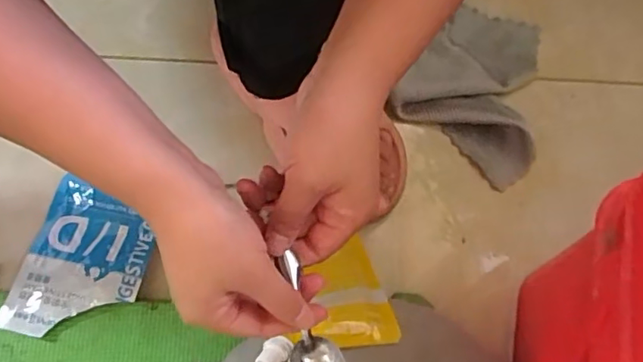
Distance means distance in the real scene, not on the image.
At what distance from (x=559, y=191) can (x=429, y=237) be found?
136 mm

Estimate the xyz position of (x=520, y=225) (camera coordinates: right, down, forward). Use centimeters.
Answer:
(18.3, 4.3, 54.7)

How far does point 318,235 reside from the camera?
0.34 m

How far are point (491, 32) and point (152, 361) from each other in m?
0.48

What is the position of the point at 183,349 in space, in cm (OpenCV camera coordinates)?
(-11.6, 14.1, 44.9)

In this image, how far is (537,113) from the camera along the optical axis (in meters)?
0.60

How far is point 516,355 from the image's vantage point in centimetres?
48.0

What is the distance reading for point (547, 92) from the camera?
0.60 metres

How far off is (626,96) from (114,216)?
19.97 inches

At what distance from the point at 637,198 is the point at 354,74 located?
182 mm

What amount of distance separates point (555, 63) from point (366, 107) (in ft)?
1.25

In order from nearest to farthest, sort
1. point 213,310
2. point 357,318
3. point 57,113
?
point 57,113 → point 213,310 → point 357,318

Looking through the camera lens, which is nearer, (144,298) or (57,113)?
(57,113)

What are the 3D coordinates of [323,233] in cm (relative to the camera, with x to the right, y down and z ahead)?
(0.0, 3.2, 33.5)

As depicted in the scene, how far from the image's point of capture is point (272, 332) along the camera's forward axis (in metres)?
0.32

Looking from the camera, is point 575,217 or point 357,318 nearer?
point 357,318

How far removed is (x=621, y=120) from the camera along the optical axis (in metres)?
0.58

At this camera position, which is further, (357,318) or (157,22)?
(157,22)

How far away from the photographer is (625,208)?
0.35 meters

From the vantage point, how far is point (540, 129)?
23.15 inches

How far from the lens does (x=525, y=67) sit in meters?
0.60

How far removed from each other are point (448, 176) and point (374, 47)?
0.913 ft

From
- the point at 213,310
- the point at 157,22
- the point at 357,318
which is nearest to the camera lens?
the point at 213,310
